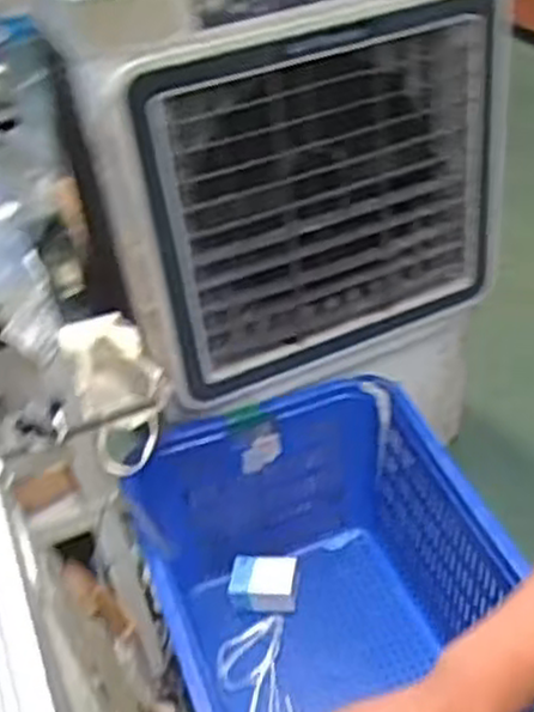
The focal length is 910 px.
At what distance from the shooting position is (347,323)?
168.6 cm

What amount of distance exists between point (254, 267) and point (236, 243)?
0.059 m

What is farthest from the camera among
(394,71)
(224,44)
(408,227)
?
(408,227)

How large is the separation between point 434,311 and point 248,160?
533 millimetres

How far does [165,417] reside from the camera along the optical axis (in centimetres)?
160.5

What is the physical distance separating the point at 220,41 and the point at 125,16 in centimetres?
13.3

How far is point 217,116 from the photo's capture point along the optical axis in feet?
4.516

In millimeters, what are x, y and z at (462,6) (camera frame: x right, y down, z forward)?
(308, -546, 1424)

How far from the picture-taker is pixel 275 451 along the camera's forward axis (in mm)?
1736

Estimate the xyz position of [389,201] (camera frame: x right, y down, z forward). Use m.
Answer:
(0.218, -0.272, 1.601)

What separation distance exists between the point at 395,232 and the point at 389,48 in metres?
0.331

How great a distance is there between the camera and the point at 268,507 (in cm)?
180.2

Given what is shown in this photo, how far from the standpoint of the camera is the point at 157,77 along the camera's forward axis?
1289mm

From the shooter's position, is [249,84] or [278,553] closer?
[249,84]

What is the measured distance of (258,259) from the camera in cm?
153.5

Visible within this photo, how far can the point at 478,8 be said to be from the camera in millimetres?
1443

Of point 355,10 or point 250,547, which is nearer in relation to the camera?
point 355,10

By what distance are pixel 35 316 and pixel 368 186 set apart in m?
0.702

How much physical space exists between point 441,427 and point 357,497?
0.918 ft

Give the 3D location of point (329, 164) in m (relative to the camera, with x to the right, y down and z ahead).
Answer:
(0.107, -0.319, 1.522)

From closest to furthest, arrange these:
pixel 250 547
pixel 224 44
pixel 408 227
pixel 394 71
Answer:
pixel 224 44 → pixel 394 71 → pixel 408 227 → pixel 250 547

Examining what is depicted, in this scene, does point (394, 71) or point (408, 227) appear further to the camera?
point (408, 227)

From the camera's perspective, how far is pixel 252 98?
138.3cm
